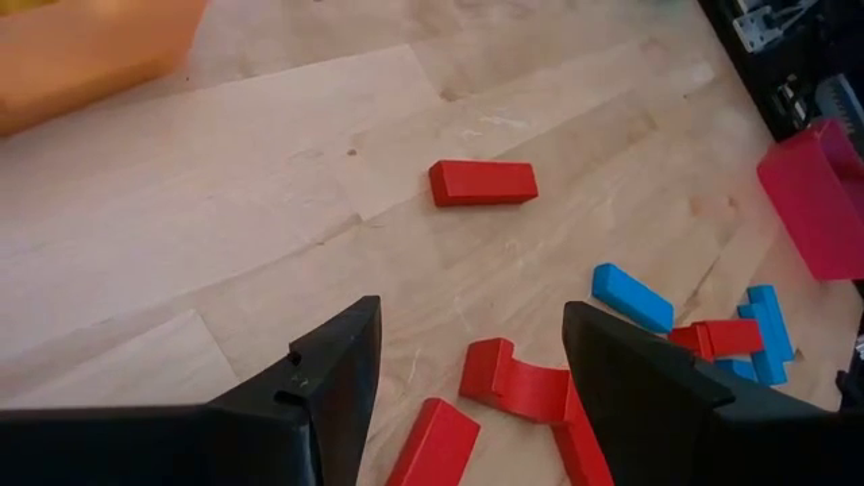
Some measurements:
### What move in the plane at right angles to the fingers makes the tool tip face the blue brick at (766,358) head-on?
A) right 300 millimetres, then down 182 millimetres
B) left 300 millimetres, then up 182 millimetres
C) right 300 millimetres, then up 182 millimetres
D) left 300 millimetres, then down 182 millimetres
A

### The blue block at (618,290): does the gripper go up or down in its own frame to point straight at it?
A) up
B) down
B

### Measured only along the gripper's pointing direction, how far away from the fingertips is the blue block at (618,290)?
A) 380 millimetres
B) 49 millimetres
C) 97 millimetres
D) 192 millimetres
D

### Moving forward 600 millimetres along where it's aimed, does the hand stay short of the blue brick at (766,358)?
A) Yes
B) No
B

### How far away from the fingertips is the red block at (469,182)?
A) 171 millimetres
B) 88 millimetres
A

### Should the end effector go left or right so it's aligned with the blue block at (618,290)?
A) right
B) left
A

